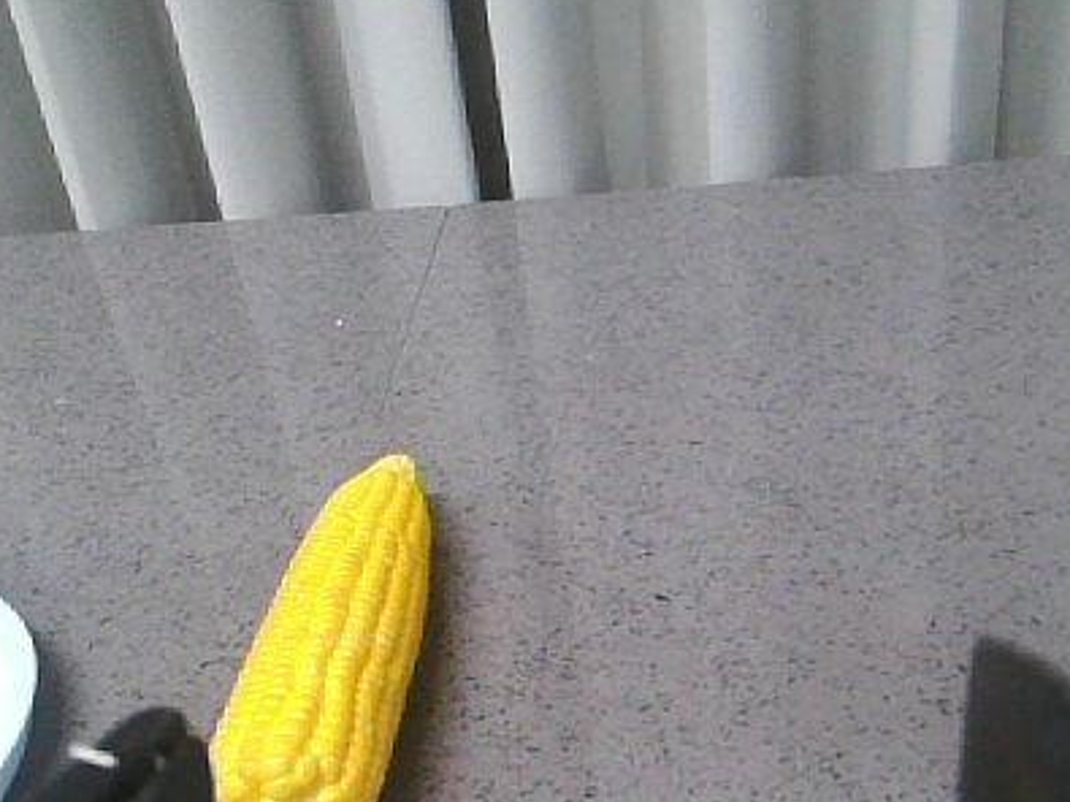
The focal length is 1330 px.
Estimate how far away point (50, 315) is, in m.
0.697
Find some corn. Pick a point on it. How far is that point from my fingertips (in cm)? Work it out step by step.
Where the fingertips would meet: pixel (602, 795), depth ≈ 11.7 cm
Corn: pixel (302, 743), depth ≈ 35.0 cm
Forward = object depth - fingertip depth = 35.0 - 11.7 = 23.3 cm
Right of the fingertips ≈ -7.3 cm
Down from the fingertips ≈ 5.0 cm
Distance = √(forward² + right² + down²) = √(23.3² + (-7.3)² + 5.0²) = 24.9 cm
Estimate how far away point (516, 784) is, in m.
0.391
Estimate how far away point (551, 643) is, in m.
0.441
